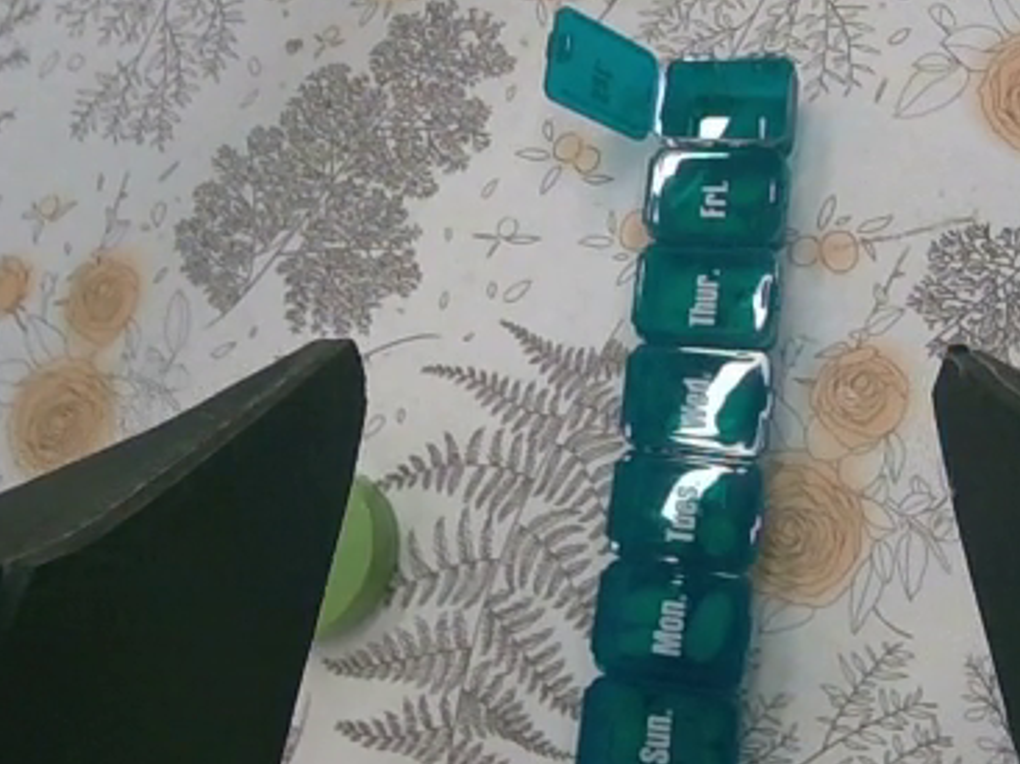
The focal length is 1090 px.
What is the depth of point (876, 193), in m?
0.322
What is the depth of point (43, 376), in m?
0.356
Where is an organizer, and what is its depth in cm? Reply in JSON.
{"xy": [685, 509], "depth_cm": 28.1}
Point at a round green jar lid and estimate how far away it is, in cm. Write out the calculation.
Pixel: (362, 570)
Opposite edges: (348, 627), (382, 493)
Size in pixels = sqrt((382 - 348)^2 + (627 - 493)^2) = 138 px
Physical size ≈ 3.8 cm
Distance from the camera = focal length * physical size / size in pixels = 1090 * 3.8 / 138 = 30.0 cm
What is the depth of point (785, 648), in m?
0.289
